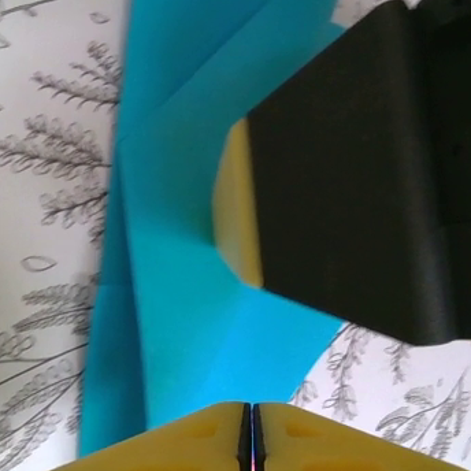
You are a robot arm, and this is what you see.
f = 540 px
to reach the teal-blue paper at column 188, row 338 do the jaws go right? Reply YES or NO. NO
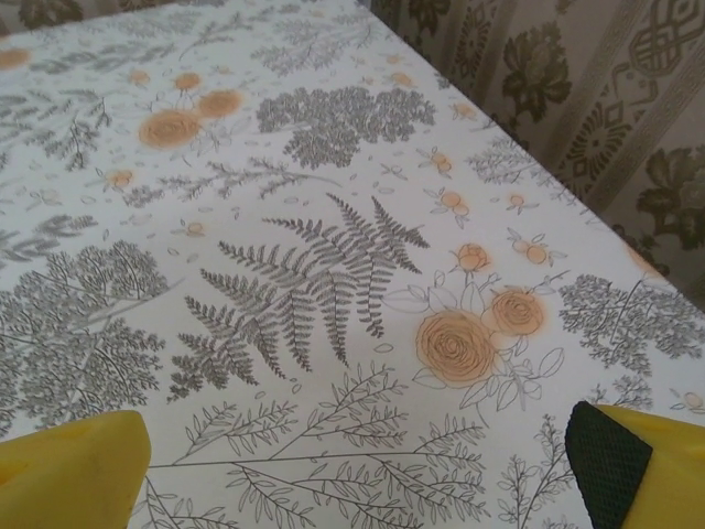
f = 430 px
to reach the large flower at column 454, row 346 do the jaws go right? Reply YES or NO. YES
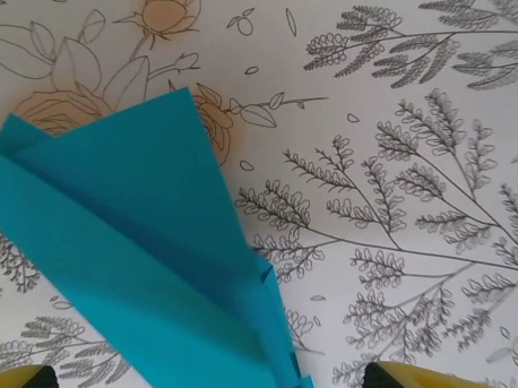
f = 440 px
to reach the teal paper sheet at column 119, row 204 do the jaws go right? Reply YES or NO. NO
